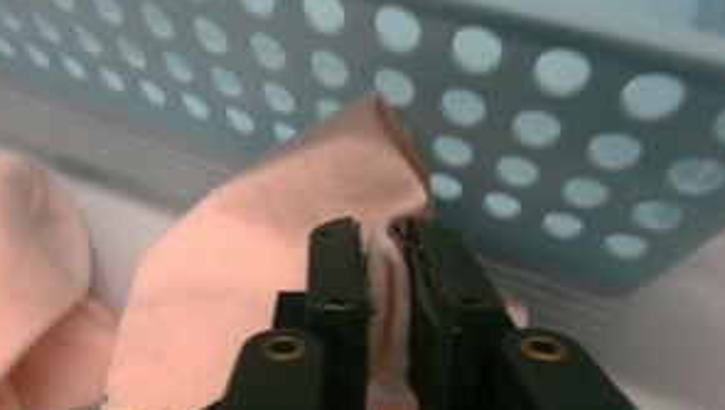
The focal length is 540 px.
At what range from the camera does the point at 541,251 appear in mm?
145

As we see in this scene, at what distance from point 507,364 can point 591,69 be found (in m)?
0.051

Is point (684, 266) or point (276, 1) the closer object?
point (276, 1)

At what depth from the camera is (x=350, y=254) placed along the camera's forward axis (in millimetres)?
90

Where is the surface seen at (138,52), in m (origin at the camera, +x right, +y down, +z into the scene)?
(-0.060, -0.041, 0.141)

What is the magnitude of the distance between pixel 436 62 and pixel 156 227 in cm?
10.1

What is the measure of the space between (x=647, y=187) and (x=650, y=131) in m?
0.017

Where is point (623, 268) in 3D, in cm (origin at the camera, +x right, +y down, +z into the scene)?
(6.6, 1.6, 13.8)

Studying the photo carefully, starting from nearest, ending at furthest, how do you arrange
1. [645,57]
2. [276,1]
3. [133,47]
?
[645,57] < [276,1] < [133,47]

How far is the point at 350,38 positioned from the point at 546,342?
0.221 ft

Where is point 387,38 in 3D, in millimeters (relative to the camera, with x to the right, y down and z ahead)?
(4, -31, 102)

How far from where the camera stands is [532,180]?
12.1cm

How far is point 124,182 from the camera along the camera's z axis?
0.168 m

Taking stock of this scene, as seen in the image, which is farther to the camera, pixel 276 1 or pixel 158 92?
pixel 158 92

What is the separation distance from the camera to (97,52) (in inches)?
5.89

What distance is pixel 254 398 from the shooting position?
0.059 meters

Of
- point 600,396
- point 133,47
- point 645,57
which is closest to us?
point 600,396

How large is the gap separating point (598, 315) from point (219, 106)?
11.8 cm

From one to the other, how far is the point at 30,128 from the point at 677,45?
0.621ft

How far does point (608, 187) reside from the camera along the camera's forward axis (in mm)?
114

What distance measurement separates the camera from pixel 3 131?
0.179 meters

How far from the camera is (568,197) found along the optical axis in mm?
122

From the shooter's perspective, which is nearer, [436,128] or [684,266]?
[436,128]
